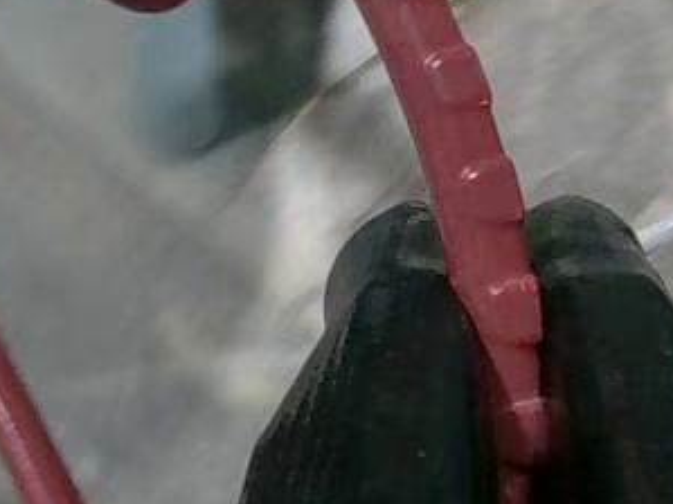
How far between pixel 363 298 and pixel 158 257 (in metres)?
0.800

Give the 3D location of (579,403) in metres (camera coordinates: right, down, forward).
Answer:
(0.017, 0.010, 0.063)

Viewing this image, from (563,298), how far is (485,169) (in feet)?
0.039

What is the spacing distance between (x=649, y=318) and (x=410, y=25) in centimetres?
3.0

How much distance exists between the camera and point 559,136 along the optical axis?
3.122 ft

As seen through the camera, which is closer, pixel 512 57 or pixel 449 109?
pixel 449 109

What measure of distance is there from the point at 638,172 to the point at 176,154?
481 millimetres

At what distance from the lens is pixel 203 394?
0.820 meters

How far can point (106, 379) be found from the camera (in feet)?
2.660

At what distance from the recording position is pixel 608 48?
100.0 centimetres

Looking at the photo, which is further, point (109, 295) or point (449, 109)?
point (109, 295)

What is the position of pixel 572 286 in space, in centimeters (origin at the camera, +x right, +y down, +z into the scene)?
(1.8, 0.3, 7.0)

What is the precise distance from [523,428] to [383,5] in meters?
0.035

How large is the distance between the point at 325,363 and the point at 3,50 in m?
0.905

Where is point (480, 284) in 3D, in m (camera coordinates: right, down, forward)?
(0.011, 0.003, 0.071)

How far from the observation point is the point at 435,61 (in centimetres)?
7.3

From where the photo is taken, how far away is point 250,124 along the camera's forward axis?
905 mm

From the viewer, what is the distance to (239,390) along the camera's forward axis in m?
0.825

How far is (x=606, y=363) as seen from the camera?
6.3 cm

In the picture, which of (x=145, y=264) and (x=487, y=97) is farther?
(x=145, y=264)

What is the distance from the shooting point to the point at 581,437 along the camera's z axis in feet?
0.202
